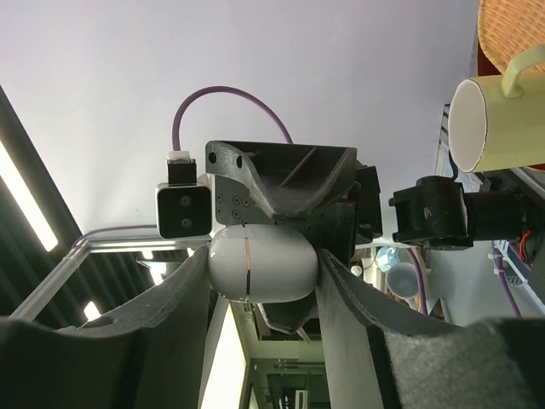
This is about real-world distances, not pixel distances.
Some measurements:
- the spot at pixel x=45, y=201 / the spot at pixel x=484, y=57 distance: 245 cm
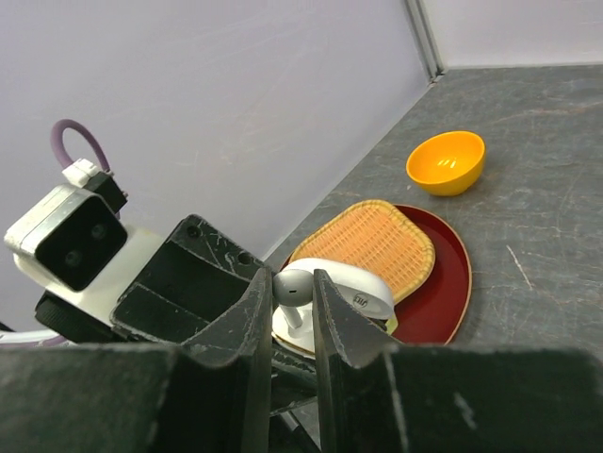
- the spot at pixel x=285, y=421 / the spot at pixel x=476, y=418 distance: 48 cm
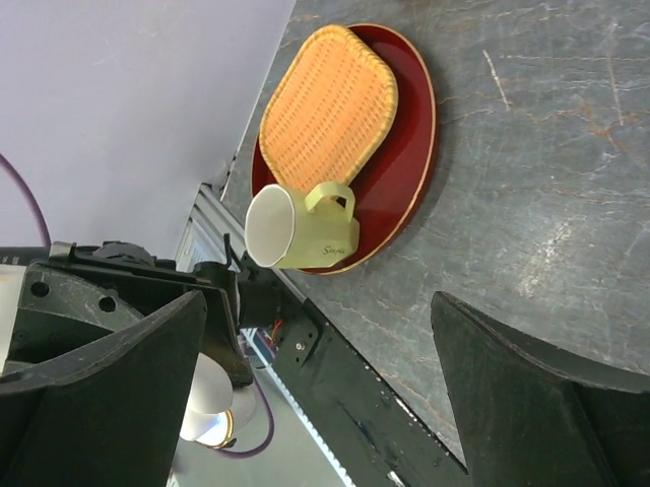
- the spot at pixel x=38, y=51 / the spot at pixel x=576, y=461 distance: 67 cm
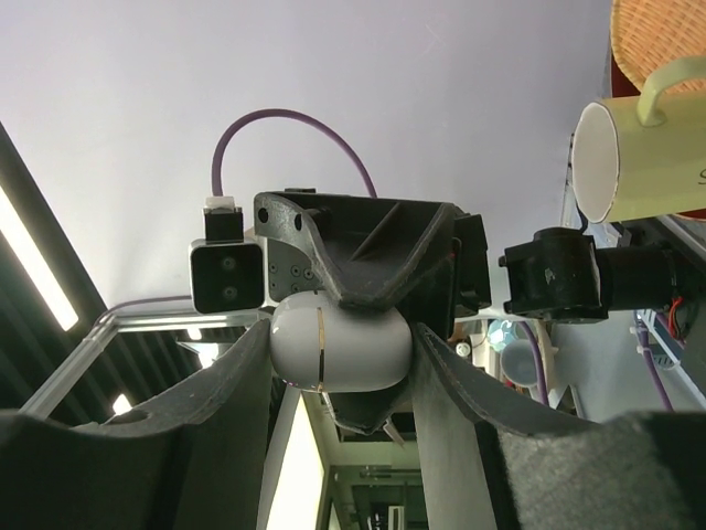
- the spot at pixel x=130, y=169 / the spot at pixel x=228, y=89 distance: 23 cm
